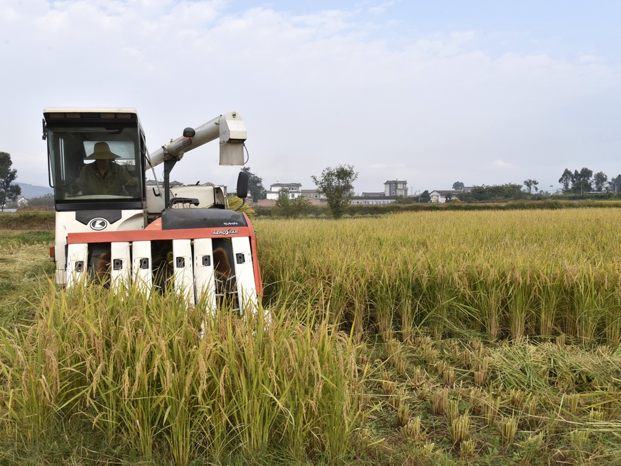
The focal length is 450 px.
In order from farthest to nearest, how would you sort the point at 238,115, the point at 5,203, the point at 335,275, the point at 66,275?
the point at 5,203 > the point at 238,115 > the point at 335,275 > the point at 66,275

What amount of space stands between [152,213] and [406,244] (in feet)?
11.9

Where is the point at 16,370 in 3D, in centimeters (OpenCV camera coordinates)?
(-151, 71, 226)

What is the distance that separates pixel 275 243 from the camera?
7.09 metres

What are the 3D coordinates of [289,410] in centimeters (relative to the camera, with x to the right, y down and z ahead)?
(-10, 84, 211)

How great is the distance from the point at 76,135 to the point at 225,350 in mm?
3207

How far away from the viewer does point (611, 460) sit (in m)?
2.25

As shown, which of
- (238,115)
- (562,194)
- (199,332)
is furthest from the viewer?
(562,194)

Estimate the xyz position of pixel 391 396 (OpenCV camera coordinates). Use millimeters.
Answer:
(521, 1049, 2878)

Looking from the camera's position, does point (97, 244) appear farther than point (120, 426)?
Yes

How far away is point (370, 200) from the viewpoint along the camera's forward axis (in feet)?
252

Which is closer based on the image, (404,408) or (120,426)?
(120,426)

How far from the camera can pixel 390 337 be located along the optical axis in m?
4.12

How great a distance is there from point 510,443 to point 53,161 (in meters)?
4.38

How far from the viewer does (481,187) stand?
61.2m

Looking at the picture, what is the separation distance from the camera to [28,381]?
2.15 m

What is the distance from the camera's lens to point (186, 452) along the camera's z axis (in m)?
2.03

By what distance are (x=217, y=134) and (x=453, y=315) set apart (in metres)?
3.77

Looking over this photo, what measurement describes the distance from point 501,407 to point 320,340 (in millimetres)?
1393

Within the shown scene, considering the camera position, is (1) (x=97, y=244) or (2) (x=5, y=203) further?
(2) (x=5, y=203)

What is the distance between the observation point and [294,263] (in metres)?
5.00

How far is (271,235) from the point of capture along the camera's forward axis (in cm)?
860

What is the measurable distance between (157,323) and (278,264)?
2953mm
